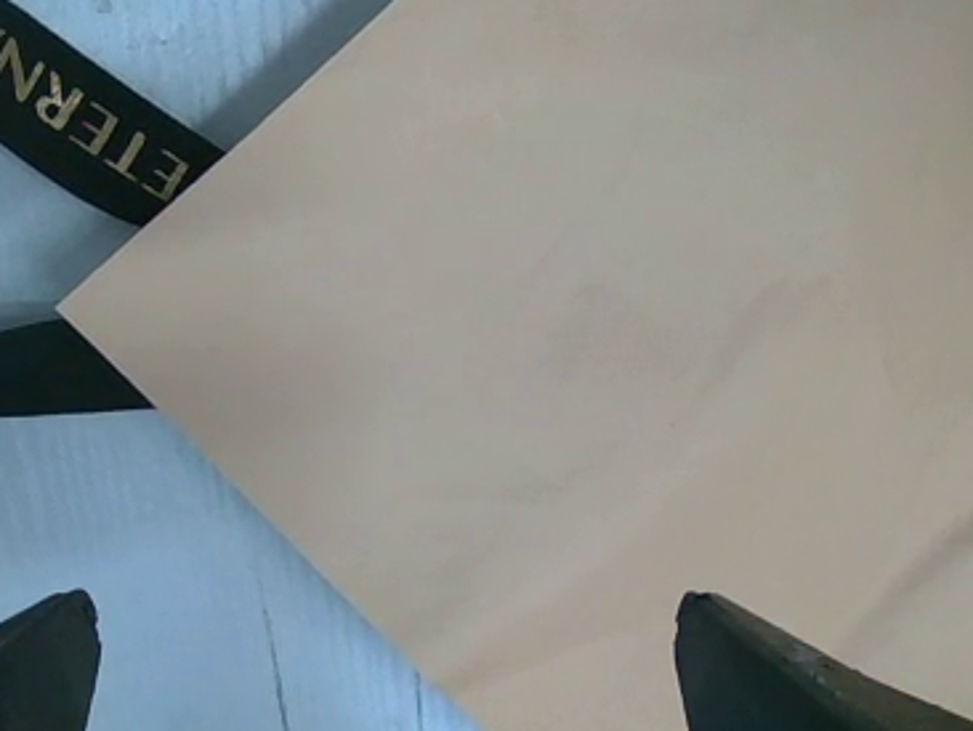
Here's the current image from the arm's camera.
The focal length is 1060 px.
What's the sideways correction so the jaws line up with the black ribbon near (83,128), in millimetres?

Left by 61 mm

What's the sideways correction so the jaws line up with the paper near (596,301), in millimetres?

Right by 53 mm

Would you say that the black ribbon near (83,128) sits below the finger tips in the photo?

No

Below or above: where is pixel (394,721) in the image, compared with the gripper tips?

Below

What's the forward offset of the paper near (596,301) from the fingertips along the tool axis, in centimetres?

About 12.5 cm

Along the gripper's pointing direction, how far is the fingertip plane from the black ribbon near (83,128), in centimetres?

About 11.1 cm

